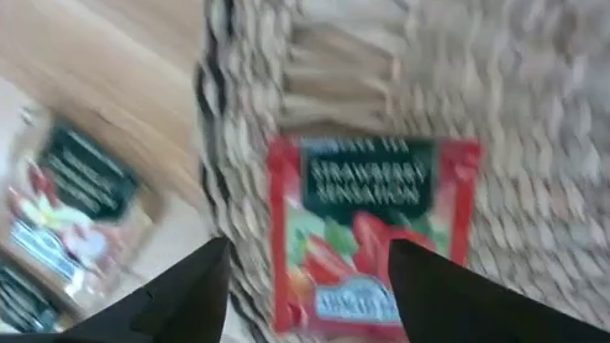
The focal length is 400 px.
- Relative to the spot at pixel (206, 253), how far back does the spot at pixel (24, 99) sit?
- 60 millimeters.
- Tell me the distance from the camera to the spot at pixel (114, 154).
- 153 millimeters.
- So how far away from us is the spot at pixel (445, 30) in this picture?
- 121 millimeters.
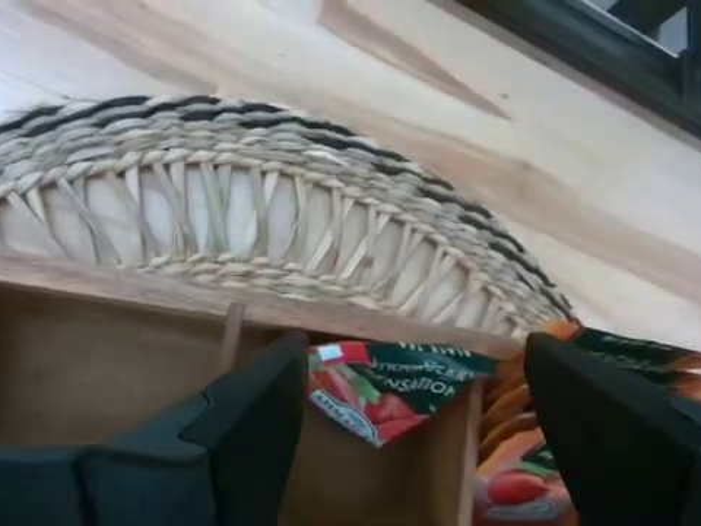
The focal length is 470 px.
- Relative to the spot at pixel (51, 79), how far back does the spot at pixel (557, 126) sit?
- 54 millimeters.
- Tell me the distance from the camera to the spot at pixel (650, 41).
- 245 millimeters.
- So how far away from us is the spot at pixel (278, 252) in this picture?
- 192 millimeters.
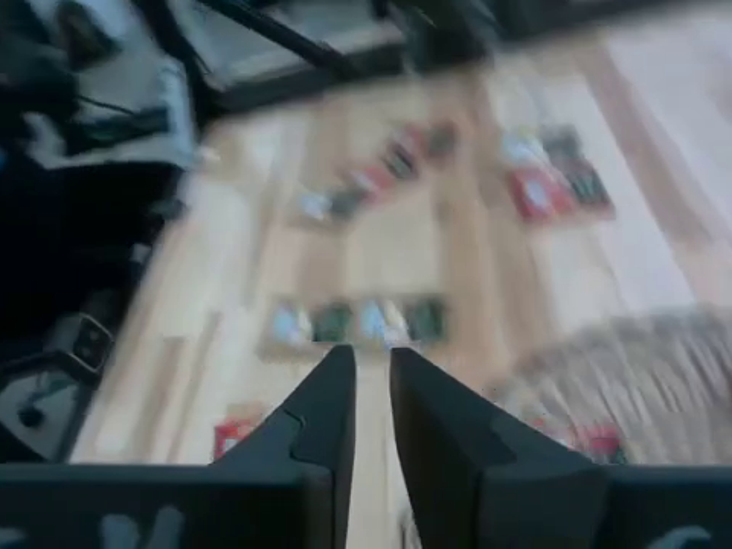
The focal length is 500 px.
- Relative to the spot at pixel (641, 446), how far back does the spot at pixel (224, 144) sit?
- 378 millimeters.
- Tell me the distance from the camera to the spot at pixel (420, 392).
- 82 millimeters.
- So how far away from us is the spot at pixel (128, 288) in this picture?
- 529 millimeters.
